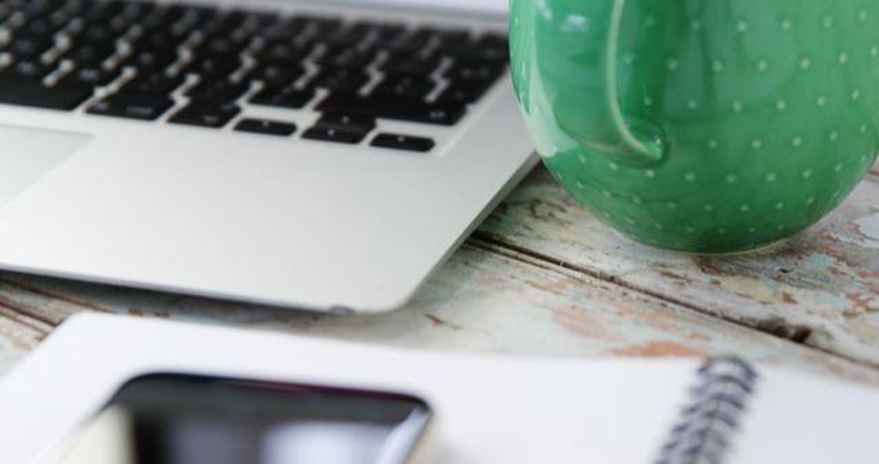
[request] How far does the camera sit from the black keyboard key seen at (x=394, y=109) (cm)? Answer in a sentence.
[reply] Looking through the camera, the black keyboard key seen at (x=394, y=109) is about 51.9 centimeters away.
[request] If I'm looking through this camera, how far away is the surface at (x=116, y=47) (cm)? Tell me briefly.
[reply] The surface at (x=116, y=47) sits 57.5 centimeters from the camera.
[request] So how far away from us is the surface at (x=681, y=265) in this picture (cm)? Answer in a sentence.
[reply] Judging by eye, the surface at (x=681, y=265) is 45.8 centimeters from the camera.
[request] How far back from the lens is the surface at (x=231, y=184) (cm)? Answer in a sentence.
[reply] From the lens, the surface at (x=231, y=184) is about 48.2 centimeters away.
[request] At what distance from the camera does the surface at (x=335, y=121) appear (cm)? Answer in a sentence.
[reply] The z-distance from the camera to the surface at (x=335, y=121) is 51.1 centimeters.
